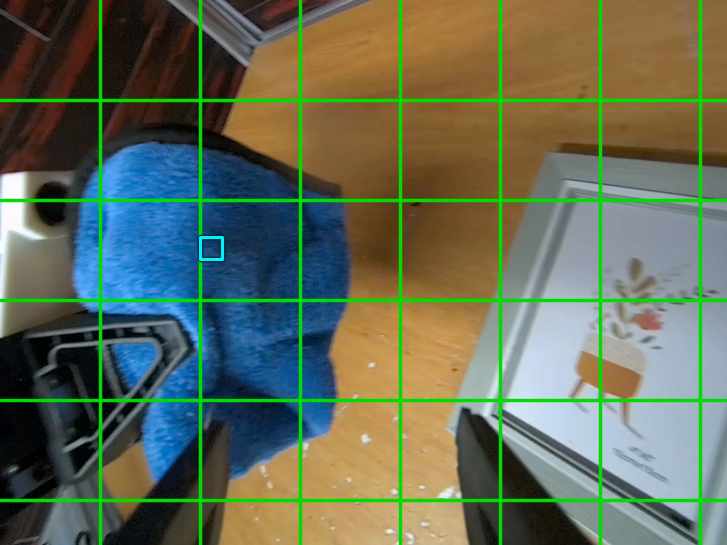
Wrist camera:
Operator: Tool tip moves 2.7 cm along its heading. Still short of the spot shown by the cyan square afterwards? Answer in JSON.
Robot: {"value": true}
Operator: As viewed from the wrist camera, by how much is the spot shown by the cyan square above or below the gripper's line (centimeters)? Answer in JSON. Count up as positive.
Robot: {"up_cm": 1.2}
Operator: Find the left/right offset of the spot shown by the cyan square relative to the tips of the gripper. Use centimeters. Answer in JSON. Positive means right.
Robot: {"right_cm": -4.5}
